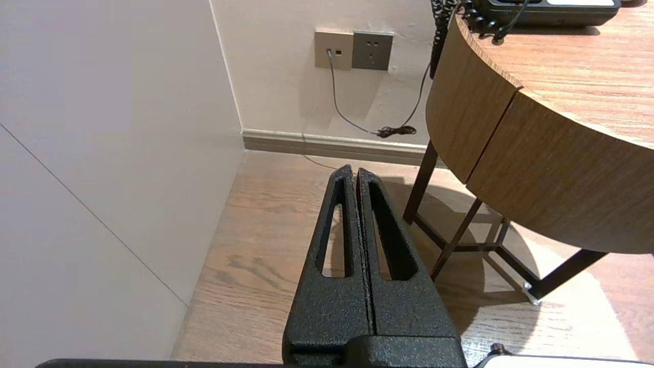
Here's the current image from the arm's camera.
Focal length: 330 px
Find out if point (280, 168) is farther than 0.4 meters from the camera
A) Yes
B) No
A

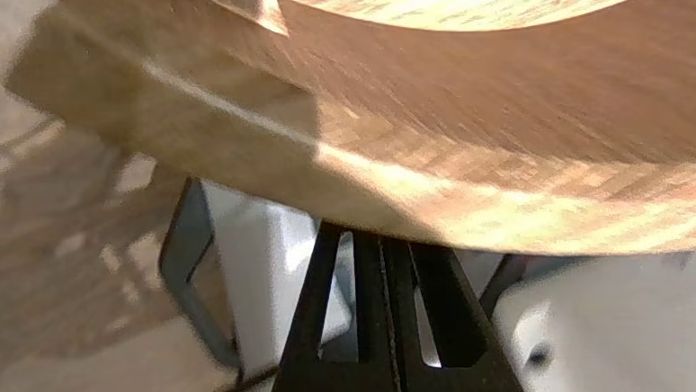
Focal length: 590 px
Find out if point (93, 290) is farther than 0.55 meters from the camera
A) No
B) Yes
B

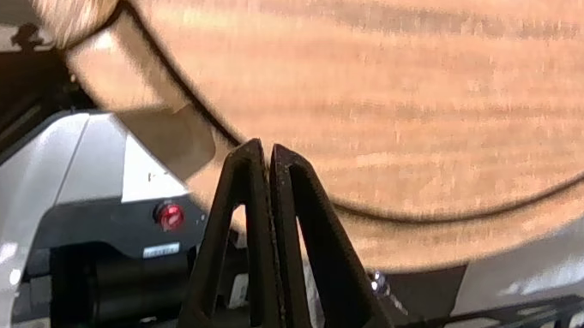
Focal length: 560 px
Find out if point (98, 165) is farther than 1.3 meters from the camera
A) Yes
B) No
B

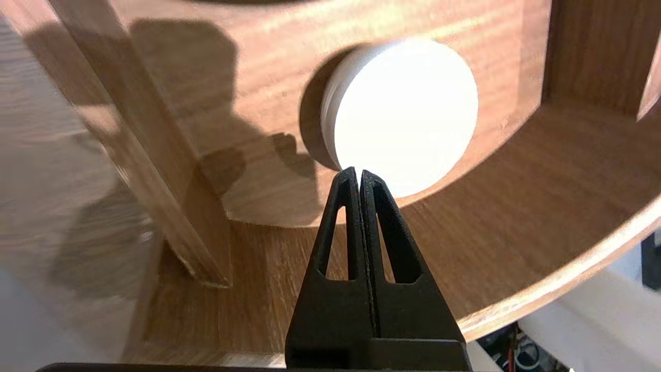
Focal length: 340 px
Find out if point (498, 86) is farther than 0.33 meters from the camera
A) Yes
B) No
B

